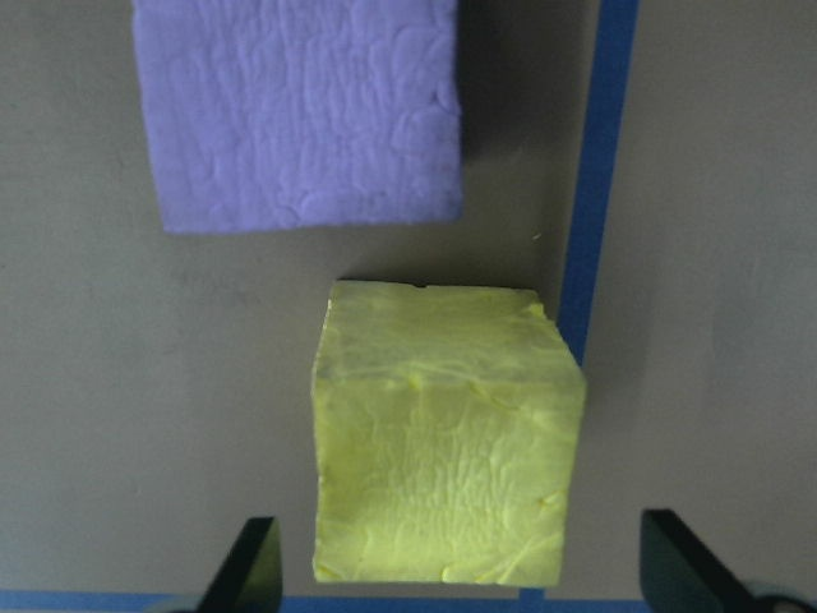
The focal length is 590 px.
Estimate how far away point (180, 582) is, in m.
0.226
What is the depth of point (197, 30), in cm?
10.0
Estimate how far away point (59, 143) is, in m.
0.163
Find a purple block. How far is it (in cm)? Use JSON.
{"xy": [296, 114], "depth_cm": 10.6}
